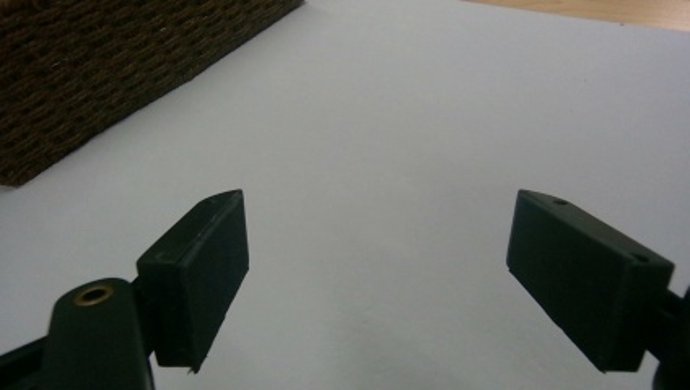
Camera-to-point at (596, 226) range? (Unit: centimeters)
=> That's 7.5 cm.
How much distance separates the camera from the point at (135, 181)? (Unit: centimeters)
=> Roughly 29.0 cm from the viewpoint.
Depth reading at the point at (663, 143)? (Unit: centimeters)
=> Estimated at 22.0 cm.
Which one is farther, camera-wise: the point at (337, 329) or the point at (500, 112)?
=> It's the point at (500, 112).
